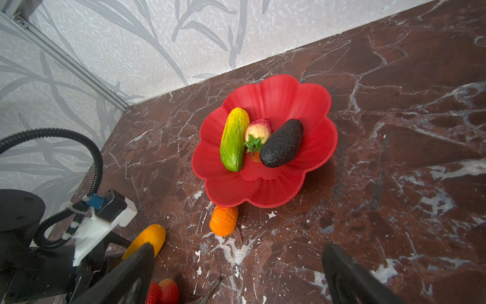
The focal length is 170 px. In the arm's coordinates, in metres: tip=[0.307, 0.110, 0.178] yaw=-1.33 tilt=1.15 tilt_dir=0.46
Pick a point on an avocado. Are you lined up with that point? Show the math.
Avocado: pixel (279, 151)
Where the gripper would land, going straight down: (294, 270)
Gap right in the picture ≈ 0.017 m (measured parallel to the ground, though from here the point appears left of the landing spot)
Gap up in the picture ≈ 0.136 m
Picture right, in the arm's axes = (cos(yaw), sin(yaw)) = (cos(-1.33), sin(-1.33)) = (0.238, -0.971)
Picture up, in the arm's axes = (-sin(yaw), cos(yaw)) = (0.971, 0.238)
Move = gap right × picture right + gap up × picture up = 0.017 × (0.238, -0.971) + 0.136 × (0.971, 0.238) = (0.136, 0.016) m
Goal = tip + move = (0.307, 0.110) + (0.136, 0.016) = (0.443, 0.126) m
Distance to move = √(0.136² + 0.016²) = 0.137 m
Lined up (within 0.02 m)? 0.137 ≥ 0.02, so no
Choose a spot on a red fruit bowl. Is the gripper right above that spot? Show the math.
Red fruit bowl: pixel (279, 99)
Where the gripper would land, going straight down: (294, 270)
Gap right in the picture ≈ 0.032 m (measured parallel to the ground, though from here the point appears left of the landing spot)
Gap up in the picture ≈ 0.268 m
Picture right, in the arm's axes = (cos(yaw), sin(yaw)) = (cos(-1.33), sin(-1.33)) = (0.238, -0.971)
Picture up, in the arm's axes = (-sin(yaw), cos(yaw)) = (0.971, 0.238)
Move = gap right × picture right + gap up × picture up = 0.032 × (0.238, -0.971) + 0.268 × (0.971, 0.238) = (0.268, 0.033) m
Goal = tip + move = (0.307, 0.110) + (0.268, 0.033) = (0.575, 0.143) m
Distance to move = √(0.268² + 0.033²) = 0.270 m
Lined up (within 0.02 m)? 0.270 ≥ 0.02, so no
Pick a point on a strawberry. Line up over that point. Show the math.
Strawberry: pixel (154, 295)
Where the gripper would land, going straight down: (294, 270)
Gap right in the picture ≈ -0.176 m
Gap up in the picture ≈ -0.022 m
Picture right, in the arm's axes = (cos(yaw), sin(yaw)) = (cos(-1.33), sin(-1.33)) = (0.238, -0.971)
Picture up, in the arm's axes = (-sin(yaw), cos(yaw)) = (0.971, 0.238)
Move = gap right × picture right + gap up × picture up = -0.176 × (0.238, -0.971) + (-0.022) × (0.971, 0.238) = (-0.063, 0.166) m
Goal = tip + move = (0.307, 0.110) + (-0.063, 0.166) = (0.244, 0.276) m
Distance to move = √((-0.063)² + 0.166²) = 0.178 m
Already lined up (within 0.02 m)? 0.178 ≥ 0.02, so no
